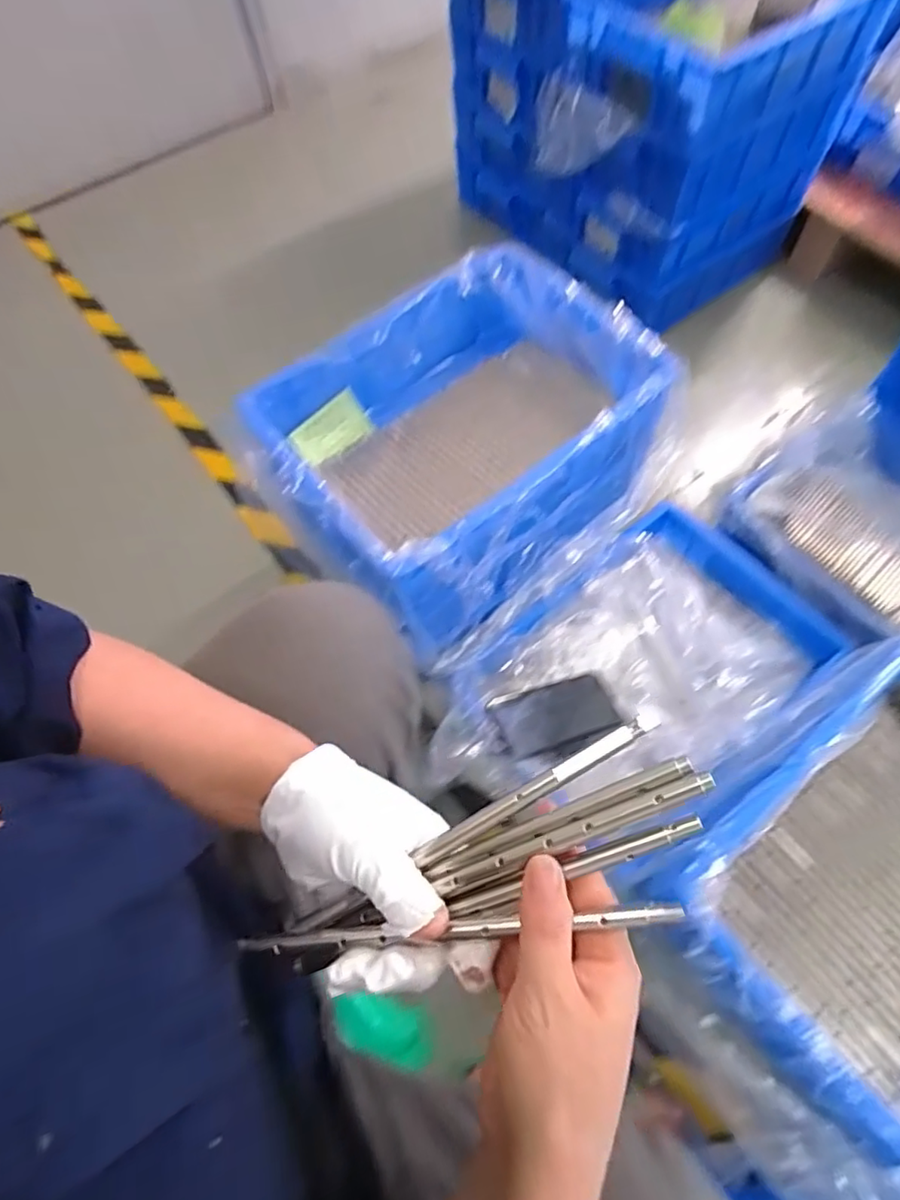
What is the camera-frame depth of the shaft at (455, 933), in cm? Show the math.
Opposite edges: (239, 949), (685, 916)
True size parallel to the image plane ~ 19.9 cm
Size in pixels = sqrt((685 - 239)**2 + (949 - 916)**2) = 447 px
Focal length ~ 580 px
Depth = focal length * true size / size in pixels = 580 * 19.9 / 447 = 25.8 cm
